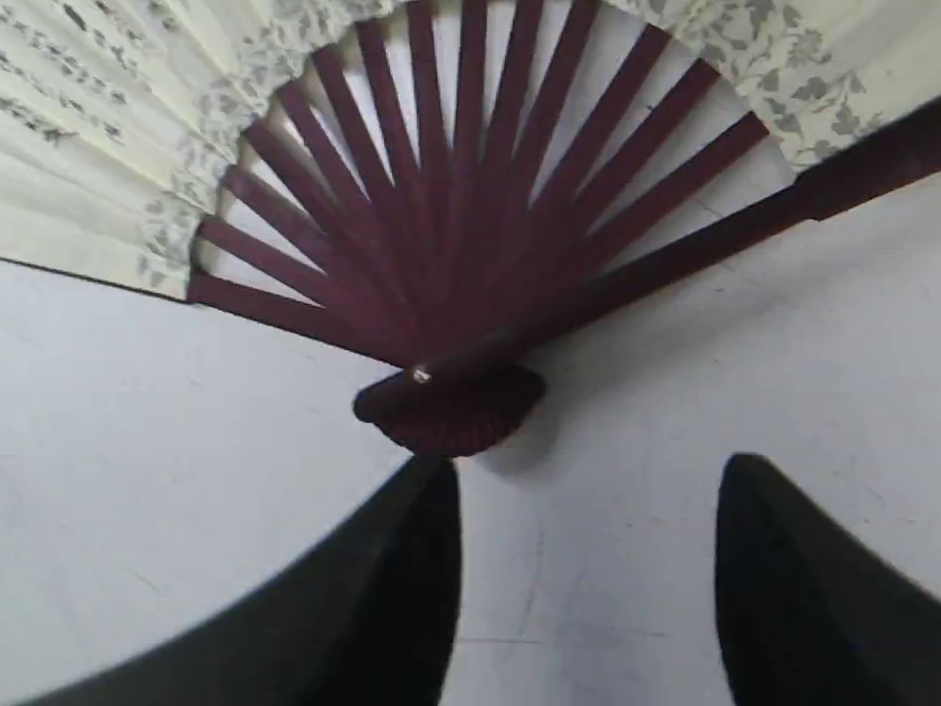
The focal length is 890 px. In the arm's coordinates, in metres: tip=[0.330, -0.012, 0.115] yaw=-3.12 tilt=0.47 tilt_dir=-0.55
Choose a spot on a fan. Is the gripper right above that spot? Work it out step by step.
Fan: pixel (358, 140)
Going straight down, the gripper lands at: (766, 378)
Error right in the picture ≈ -0.130 m
Error up in the picture ≈ 0.065 m
Picture right, in the arm's axes = (cos(yaw), sin(yaw)) = (cos(-3.12), sin(-3.12)) = (-1.000, -0.022)
Picture up, in the arm's axes = (-sin(yaw), cos(yaw)) = (0.022, -1.000)
Move = error right × picture right + error up × picture up = -0.130 × (-1.000, -0.022) + 0.065 × (0.022, -1.000) = (0.131, -0.062) m
New position = tip + move = (0.330, -0.012) + (0.131, -0.062) = (0.461, -0.074) m
Length of the move = √(0.131² + (-0.062)²) = 0.145 m
Lined up (within 0.02 m)? 0.145 ≥ 0.02, so no
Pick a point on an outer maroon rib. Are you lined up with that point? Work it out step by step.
Outer maroon rib: pixel (279, 312)
Going straight down, the gripper lands at: (766, 378)
Error right in the picture ≈ -0.162 m
Error up in the picture ≈ 0.009 m
Picture right, in the arm's axes = (cos(yaw), sin(yaw)) = (cos(-3.12), sin(-3.12)) = (-1.000, -0.022)
Picture up, in the arm's axes = (-sin(yaw), cos(yaw)) = (0.022, -1.000)
Move = error right × picture right + error up × picture up = -0.162 × (-1.000, -0.022) + 0.009 × (0.022, -1.000) = (0.162, -0.005) m
New position = tip + move = (0.330, -0.012) + (0.162, -0.005) = (0.492, -0.017) m
Length of the move = √(0.162² + (-0.005)²) = 0.162 m
Lined up (within 0.02 m)? 0.162 ≥ 0.02, so no
